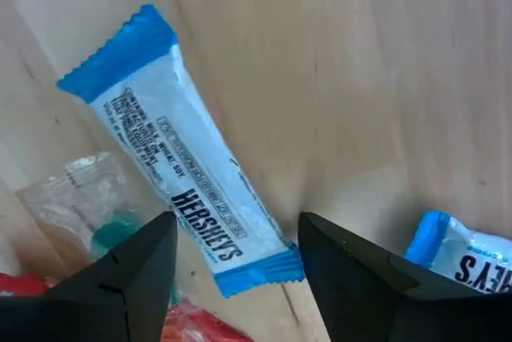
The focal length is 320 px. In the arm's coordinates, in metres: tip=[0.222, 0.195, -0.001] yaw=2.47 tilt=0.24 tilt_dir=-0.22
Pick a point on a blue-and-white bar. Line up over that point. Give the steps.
Blue-and-white bar: at (188, 187)
Where the gripper would land: (246, 230)
Gap right in the picture ≈ -0.019 m
Gap up in the picture ≈ 0.016 m
Picture right, in the arm's axes = (cos(yaw), sin(yaw)) = (cos(2.47), sin(2.47)) = (-0.783, 0.622)
Picture up, in the arm's axes = (-sin(yaw), cos(yaw)) = (-0.622, -0.783)
Move = gap right * picture right + gap up * picture up = -0.019 * (-0.783, 0.622) + 0.016 * (-0.622, -0.783) = (0.005, -0.024) m
Goal = tip + move = (0.222, 0.195) + (0.005, -0.024) = (0.227, 0.171) m
Length of the move = sqrt(0.005^2 + (-0.024)^2) = 0.025 m
Lined up to begin with (within 0.02 m)? 0.025 >= 0.02, so no
